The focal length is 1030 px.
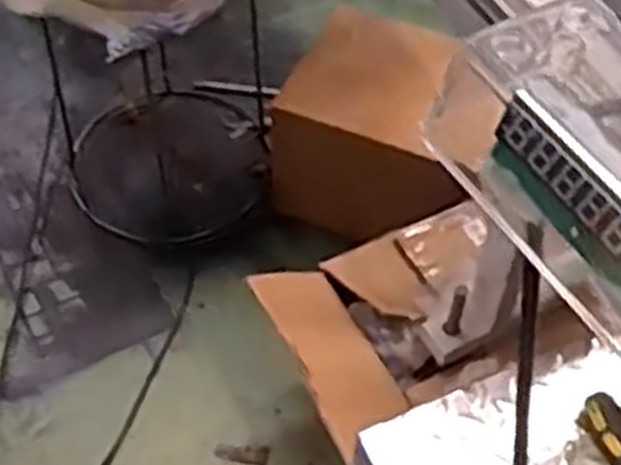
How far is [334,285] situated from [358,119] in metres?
0.332

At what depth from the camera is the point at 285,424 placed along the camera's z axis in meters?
1.501

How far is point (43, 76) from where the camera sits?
1.930 meters

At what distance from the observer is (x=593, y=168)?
0.342m

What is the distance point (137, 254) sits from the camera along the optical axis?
66.16 inches

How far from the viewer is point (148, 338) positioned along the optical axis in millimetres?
1587

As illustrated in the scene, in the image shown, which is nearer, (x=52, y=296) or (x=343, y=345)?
(x=343, y=345)

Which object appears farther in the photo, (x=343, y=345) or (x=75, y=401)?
(x=75, y=401)

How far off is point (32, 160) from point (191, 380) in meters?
0.536

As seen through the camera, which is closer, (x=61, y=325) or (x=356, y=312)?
(x=356, y=312)

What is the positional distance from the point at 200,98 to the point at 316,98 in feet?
1.236

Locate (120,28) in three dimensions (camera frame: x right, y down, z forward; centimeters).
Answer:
(-25.1, -26.9, 134.8)

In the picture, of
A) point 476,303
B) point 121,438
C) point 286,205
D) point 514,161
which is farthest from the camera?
point 286,205

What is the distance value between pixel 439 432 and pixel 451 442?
14mm

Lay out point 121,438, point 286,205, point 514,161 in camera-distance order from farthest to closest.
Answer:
1. point 286,205
2. point 121,438
3. point 514,161

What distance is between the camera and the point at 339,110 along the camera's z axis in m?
1.588

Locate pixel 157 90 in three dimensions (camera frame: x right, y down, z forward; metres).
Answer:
(-0.288, -0.267, 1.925)

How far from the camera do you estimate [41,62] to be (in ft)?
6.438

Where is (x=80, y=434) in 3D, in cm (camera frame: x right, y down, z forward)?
(-33.6, 29.5, 149.0)

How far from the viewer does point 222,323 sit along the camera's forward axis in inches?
63.20

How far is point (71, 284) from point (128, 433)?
0.284 metres

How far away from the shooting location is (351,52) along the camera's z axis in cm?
159.4

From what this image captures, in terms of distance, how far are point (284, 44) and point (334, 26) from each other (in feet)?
1.528
